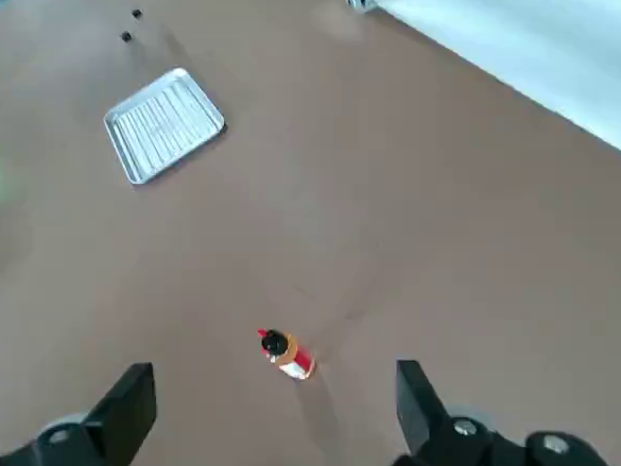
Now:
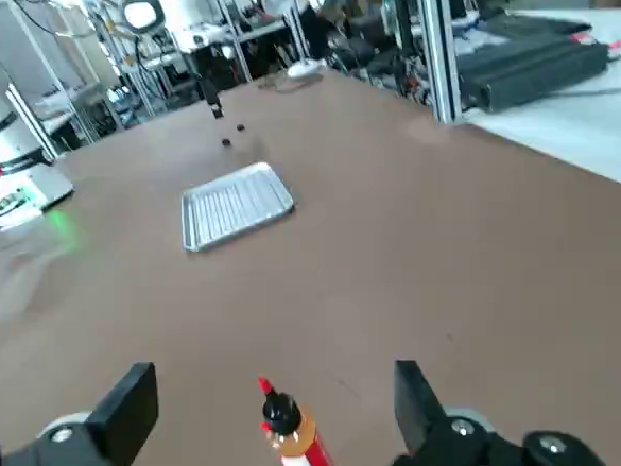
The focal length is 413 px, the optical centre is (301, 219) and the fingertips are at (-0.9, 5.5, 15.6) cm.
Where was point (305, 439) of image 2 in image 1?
[292, 352]
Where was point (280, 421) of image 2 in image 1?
[275, 349]
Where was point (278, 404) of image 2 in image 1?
[272, 341]
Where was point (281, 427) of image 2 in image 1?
[276, 351]
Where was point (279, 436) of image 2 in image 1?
[275, 356]
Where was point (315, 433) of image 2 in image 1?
[298, 347]
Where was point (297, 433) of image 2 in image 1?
[287, 350]
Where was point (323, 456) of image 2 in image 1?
[305, 356]
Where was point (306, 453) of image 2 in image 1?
[294, 359]
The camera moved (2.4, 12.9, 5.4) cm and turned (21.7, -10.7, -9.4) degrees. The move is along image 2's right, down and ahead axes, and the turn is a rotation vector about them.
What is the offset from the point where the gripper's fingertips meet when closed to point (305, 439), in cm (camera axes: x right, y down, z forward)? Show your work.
In image 1: (292, 352)
Lens distortion: small
Corrected for the turn = (292, 352) rotated by (-21.7, 10.7, 9.4) degrees = (335, 565)
Shift in y = 565 − 439 = 126 px
Pixels from centre = 565 − 219 = 346 px
Depth = (focal length × move down − pixels from centre × move ahead) ÷ shift = (413 × 12.9 − 346 × 5.4) ÷ 126 = (5327.7 − 1868.4) ÷ 126 = 3459.3 ÷ 126 = 27.5 cm
Right of the camera ≈ 0.2 cm
Down from the camera ≈ 14.9 cm
From the fingertips = (right, down, depth) − fingertips = (0.2, 14.9, 27.5) − (-0.9, 5.5, 15.6) = (1.1, 9.4, 11.9) cm
If I closed now, would that point be between the fingertips? no
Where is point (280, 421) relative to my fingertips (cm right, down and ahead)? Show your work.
In image 1: (275, 349)
Lens distortion: small
Corrected for the turn = (275, 349) rotated by (-21.7, 10.7, 9.4) degrees = (315, 554)
Shift in y = 554 − 421 = 133 px
Pixels from centre = 554 − 219 = 335 px
Depth = (focal length × move down − pixels from centre × move ahead) ÷ shift = (413 × 12.9 − 335 × 5.4) ÷ 133 = (5327.7 − 1809) ÷ 133 = 3518.7 ÷ 133 = 26.5 cm
Right of the camera = (x − centre x) × depth ÷ focal length = (280 − 301) × 26.5 ÷ 413 = -1.3 cm
Down from the camera = (y − centre y) × depth ÷ focal length = (421 − 219) × 26.5 ÷ 413 = 13.0 cm
From the fingertips = (right, down, depth) − fingertips = (-1.3, 13.0, 26.5) − (-0.9, 5.5, 15.6) = (-0.4, 7.5, 10.9) cm
If I closed now, would that point be between the fingertips? no
